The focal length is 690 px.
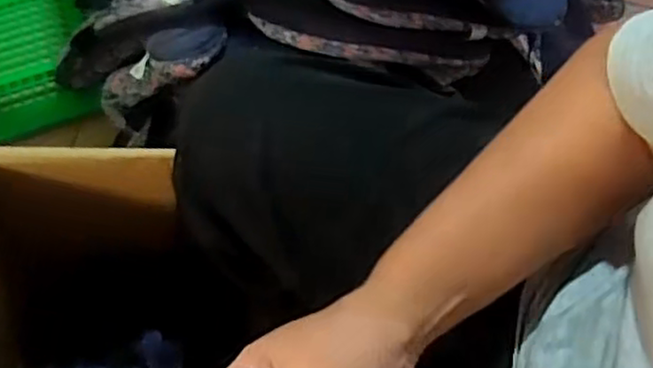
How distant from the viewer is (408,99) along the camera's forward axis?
512 millimetres

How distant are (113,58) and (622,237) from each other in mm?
729

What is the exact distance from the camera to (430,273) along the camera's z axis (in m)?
0.393

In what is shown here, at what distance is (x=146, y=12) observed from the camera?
31.26 inches

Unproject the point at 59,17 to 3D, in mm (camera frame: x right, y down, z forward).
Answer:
(-412, -257, 1021)

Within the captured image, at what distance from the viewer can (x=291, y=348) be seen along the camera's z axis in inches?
15.08

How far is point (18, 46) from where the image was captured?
99.6cm

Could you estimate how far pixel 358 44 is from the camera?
747 mm

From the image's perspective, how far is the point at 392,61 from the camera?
0.753 metres

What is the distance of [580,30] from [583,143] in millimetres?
640

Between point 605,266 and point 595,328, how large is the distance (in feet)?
0.166

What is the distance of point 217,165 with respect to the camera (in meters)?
0.473

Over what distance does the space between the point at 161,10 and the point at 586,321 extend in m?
0.559

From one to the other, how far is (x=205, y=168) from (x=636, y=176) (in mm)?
269

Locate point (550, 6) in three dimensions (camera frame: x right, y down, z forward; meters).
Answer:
(0.229, -0.185, 0.717)

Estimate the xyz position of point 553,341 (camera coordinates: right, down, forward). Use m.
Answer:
(0.128, 0.088, 0.418)

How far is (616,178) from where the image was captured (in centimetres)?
39.8
